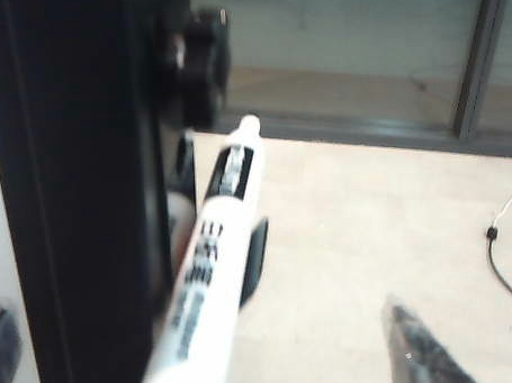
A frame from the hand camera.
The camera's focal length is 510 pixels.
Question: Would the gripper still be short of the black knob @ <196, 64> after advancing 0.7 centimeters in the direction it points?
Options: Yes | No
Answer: Yes

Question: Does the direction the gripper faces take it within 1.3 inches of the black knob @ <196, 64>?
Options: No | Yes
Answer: No

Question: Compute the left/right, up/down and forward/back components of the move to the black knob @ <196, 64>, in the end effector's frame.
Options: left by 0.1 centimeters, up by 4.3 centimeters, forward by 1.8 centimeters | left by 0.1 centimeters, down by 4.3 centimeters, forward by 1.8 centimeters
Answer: left by 0.1 centimeters, up by 4.3 centimeters, forward by 1.8 centimeters

